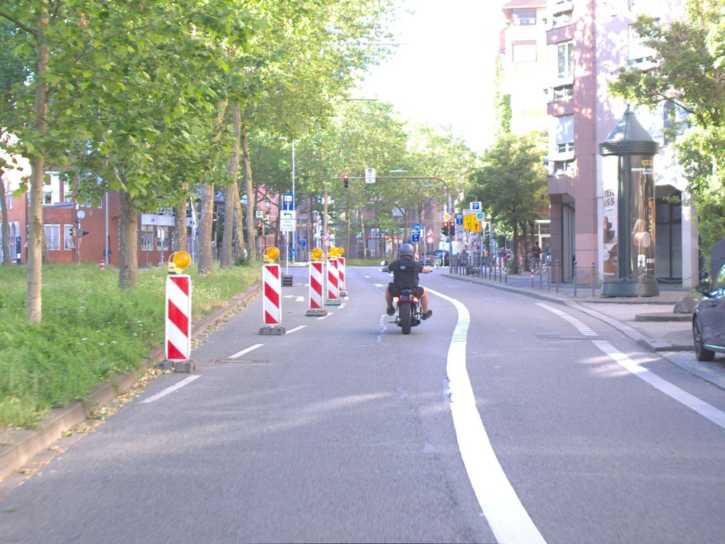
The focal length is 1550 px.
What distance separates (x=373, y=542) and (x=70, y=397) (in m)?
5.62

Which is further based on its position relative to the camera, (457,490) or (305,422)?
(305,422)

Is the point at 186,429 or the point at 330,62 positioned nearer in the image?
the point at 186,429

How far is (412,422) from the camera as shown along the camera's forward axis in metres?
13.5

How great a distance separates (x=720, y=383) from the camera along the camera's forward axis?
18055mm

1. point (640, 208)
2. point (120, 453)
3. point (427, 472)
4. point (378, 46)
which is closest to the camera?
point (427, 472)

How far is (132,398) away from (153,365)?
7.40 ft

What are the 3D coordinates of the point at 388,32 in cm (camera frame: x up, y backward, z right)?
(818, -5335, 90)

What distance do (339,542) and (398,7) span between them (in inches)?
1784

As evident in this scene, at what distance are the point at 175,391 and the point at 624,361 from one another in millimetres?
7461

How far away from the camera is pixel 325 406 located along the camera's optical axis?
48.5ft

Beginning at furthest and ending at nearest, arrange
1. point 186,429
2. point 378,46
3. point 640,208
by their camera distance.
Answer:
1. point 378,46
2. point 640,208
3. point 186,429

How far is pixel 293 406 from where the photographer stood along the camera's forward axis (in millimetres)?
14794

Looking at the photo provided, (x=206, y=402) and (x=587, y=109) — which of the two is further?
(x=587, y=109)

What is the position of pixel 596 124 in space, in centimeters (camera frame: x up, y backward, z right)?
(525, -5581, 843)

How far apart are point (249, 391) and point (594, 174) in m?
41.1

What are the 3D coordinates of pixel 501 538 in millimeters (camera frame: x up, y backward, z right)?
(-1399, -8218, 734)

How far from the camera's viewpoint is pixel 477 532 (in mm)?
8294

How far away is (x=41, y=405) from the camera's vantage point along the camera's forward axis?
39.5 ft

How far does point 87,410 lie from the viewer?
13005 millimetres

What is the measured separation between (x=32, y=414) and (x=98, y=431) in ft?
4.31

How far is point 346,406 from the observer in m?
14.8

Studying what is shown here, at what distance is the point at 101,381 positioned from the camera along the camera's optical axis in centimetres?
1455
